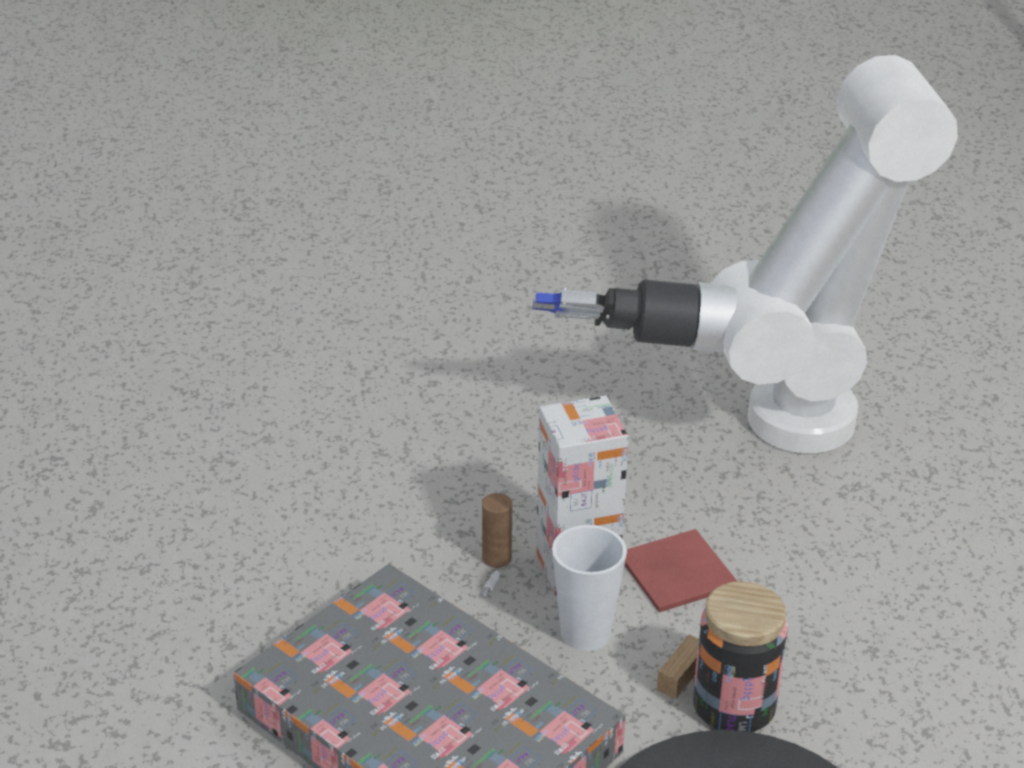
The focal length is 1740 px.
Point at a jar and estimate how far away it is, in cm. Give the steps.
Position in the image: (740, 657)
Edges: (733, 729), (748, 582)
Apparent size = sqrt((748 - 733)**2 + (729 - 582)**2) = 148 px
Physical size ~ 13.9 cm
Distance = focal length * physical size / apparent size = 1740 * 13.9 / 148 = 163.4 cm
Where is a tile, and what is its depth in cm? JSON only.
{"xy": [677, 570], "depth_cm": 180.4}
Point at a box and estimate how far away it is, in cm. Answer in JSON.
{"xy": [419, 690], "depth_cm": 160.4}
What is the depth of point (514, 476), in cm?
193.8
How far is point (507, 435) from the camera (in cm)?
199.8
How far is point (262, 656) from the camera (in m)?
1.638
